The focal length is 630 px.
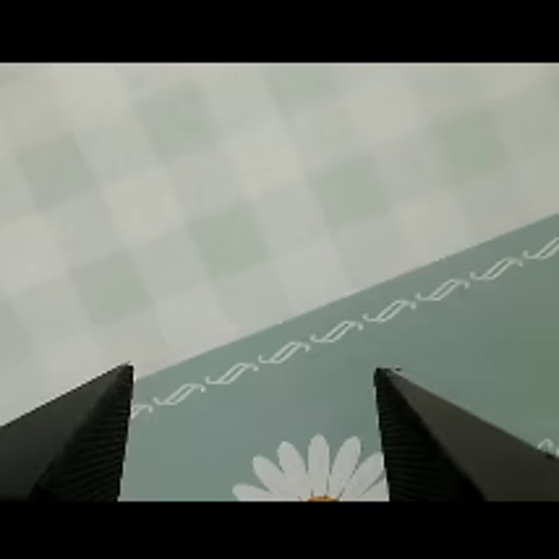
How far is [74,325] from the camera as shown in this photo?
0.375m

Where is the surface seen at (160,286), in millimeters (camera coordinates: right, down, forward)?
(-71, 4, 375)

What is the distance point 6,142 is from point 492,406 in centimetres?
33.2

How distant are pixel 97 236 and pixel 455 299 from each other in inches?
8.60

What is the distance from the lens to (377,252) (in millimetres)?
380

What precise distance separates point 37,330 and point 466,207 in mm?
268

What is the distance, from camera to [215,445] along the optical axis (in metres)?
0.385

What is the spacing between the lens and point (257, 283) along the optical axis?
0.378 metres

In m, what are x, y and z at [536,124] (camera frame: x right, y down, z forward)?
(0.153, -0.093, 0.380)

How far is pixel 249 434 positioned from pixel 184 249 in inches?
4.75

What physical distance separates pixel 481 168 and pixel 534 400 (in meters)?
0.146

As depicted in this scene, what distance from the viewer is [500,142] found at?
379 millimetres

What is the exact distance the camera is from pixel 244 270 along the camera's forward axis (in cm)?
37.7

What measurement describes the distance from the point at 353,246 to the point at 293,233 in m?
0.037

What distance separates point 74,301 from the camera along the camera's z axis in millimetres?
374

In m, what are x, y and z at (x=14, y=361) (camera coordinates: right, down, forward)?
(-0.161, 0.050, 0.376)

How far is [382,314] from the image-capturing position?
38.3cm

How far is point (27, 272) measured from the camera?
371 millimetres
